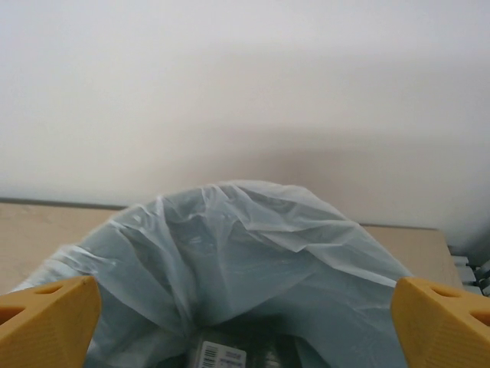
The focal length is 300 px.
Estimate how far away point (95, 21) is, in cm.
31.2
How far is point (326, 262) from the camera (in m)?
0.187
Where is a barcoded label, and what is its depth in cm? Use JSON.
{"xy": [219, 354], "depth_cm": 31.1}
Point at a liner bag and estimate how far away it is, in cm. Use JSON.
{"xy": [230, 230], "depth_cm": 21.5}
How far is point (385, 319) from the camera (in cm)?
17.2
